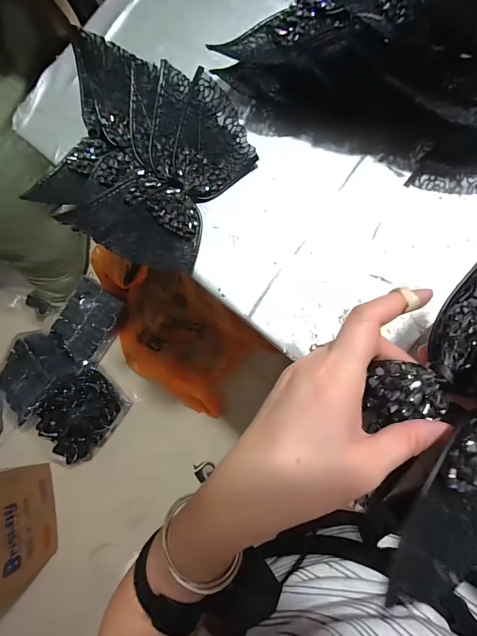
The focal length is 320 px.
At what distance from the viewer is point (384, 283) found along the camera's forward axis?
319 millimetres

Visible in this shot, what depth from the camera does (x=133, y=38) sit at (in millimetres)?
387

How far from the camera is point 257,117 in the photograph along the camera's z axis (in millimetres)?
361

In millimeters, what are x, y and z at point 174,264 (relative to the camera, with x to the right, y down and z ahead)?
(-67, -56, 335)

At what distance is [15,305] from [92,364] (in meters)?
0.367

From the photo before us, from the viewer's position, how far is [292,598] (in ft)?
1.040

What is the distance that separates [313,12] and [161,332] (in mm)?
817

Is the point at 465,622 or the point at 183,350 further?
the point at 183,350

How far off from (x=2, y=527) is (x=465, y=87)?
1.309 metres

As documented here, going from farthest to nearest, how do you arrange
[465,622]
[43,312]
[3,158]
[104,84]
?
[43,312], [3,158], [104,84], [465,622]

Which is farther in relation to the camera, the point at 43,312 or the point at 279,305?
the point at 43,312

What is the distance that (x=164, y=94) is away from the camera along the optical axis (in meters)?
0.340

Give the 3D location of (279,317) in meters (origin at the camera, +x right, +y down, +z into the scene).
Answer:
(0.042, 0.000, 0.333)

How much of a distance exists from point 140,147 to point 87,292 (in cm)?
81.5

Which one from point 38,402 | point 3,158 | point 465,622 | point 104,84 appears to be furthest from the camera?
point 38,402

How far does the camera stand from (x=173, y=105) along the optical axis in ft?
1.129

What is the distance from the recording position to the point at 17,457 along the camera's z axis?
1.104 meters

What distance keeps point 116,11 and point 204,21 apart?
11.2cm

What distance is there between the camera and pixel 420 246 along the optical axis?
12.60 inches

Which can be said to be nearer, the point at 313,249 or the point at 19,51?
the point at 313,249

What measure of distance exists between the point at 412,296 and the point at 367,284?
148 millimetres

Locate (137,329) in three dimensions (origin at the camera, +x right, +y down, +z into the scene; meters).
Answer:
(-0.316, 0.036, 1.004)

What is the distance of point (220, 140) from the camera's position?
34.7cm
